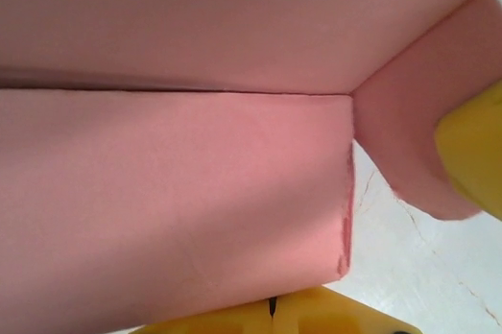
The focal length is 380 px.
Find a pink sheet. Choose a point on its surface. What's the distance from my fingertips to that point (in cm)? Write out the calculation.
Where the fingertips would meet: pixel (274, 294), depth ≈ 9.4 cm
Pink sheet: pixel (119, 209), depth ≈ 5.7 cm
Forward = object depth - fingertip depth = 5.7 - 9.4 = -3.7 cm
Right of the fingertips ≈ -2.4 cm
Down from the fingertips ≈ -2.6 cm
Total distance = √(forward² + right² + down²) = √((-3.7)² + (-2.4)² + (-2.6)²) = 5.1 cm
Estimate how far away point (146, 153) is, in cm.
5.9
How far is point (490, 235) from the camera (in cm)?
23.6
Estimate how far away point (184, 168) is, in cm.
6.2
